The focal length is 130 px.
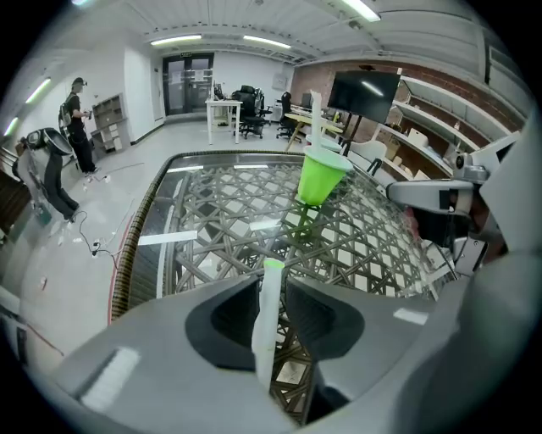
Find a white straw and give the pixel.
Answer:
[265, 321]

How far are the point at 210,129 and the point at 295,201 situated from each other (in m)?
2.434

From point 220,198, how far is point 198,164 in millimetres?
141

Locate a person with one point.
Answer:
(80, 127)

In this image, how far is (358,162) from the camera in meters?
2.258

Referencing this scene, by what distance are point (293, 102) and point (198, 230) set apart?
5.772 meters

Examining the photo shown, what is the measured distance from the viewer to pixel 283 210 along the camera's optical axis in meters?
0.200

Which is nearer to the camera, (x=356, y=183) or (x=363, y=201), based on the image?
(x=363, y=201)

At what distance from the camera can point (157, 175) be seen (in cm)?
19.3

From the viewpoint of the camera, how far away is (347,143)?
1299 mm

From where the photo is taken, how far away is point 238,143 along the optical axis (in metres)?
2.249

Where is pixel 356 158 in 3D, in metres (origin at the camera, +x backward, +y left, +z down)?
(-2.290, -1.853, -1.207)

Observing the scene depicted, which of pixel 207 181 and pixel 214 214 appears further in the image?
pixel 207 181

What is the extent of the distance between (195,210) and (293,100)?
5.792m

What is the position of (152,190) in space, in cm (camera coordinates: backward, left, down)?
(-16.7, 19.3, -4.0)

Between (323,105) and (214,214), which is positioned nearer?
(214,214)

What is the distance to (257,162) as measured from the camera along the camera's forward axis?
0.307m

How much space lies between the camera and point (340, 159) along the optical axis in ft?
0.578

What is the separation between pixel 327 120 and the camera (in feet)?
7.303
